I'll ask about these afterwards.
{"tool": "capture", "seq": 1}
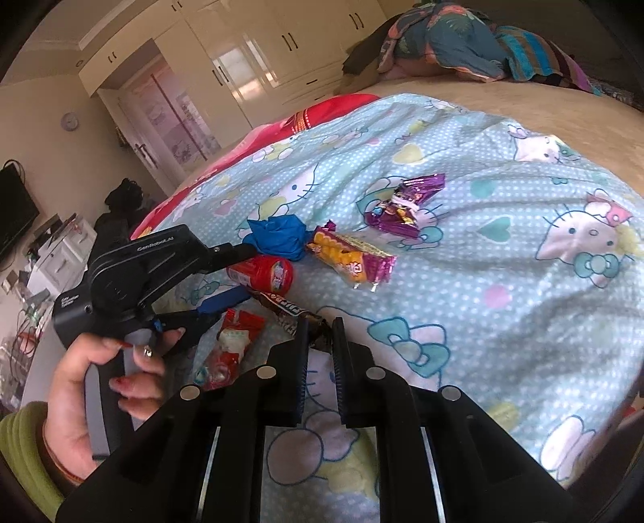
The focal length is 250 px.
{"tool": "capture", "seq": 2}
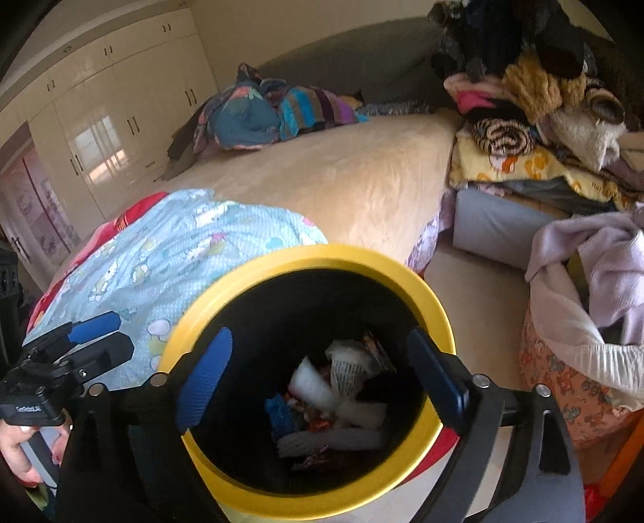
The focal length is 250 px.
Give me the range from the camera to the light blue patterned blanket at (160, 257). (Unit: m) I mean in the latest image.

It's 0.414 metres away.

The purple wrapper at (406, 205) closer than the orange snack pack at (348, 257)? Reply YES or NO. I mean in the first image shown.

NO

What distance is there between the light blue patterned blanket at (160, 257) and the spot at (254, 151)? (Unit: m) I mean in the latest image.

roughly 0.836 metres

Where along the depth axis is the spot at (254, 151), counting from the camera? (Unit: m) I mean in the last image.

About 1.065 metres.

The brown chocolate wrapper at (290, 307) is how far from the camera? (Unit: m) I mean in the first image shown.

0.148 metres, roughly.

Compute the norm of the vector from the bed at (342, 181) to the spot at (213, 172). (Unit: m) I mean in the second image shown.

Roughly 0.770 metres in a straight line.

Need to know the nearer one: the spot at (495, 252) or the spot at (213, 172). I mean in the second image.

The spot at (495, 252).

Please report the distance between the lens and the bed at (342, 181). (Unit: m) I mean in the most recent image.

Its depth is about 0.496 metres.

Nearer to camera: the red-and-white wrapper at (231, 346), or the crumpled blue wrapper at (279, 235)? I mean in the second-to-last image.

It's the red-and-white wrapper.

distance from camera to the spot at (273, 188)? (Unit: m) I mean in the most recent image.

The depth is 0.561 metres.

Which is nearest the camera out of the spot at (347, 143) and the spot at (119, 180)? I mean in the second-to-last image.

Going with the spot at (347, 143).

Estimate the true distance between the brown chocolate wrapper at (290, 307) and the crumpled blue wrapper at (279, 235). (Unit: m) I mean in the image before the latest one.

Around 0.067 metres, point to point.

